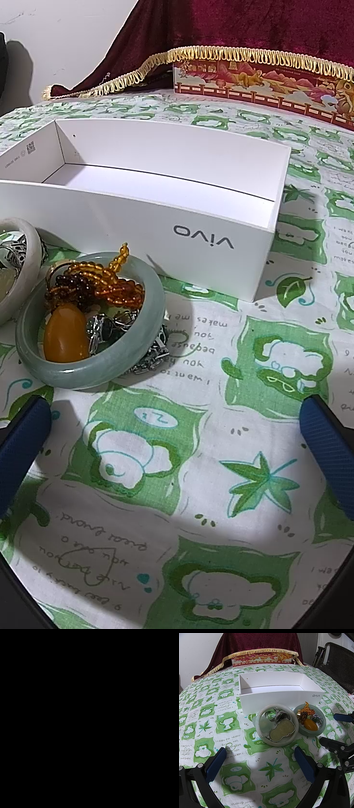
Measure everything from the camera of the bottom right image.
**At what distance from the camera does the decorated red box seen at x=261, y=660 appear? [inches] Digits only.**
16.8

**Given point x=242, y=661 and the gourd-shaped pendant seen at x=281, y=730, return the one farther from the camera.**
point x=242, y=661

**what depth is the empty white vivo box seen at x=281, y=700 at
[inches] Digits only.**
5.7

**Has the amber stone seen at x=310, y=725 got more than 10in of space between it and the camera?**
no

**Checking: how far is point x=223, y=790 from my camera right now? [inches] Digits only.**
2.6

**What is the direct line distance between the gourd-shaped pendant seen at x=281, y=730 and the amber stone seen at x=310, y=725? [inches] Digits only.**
2.2

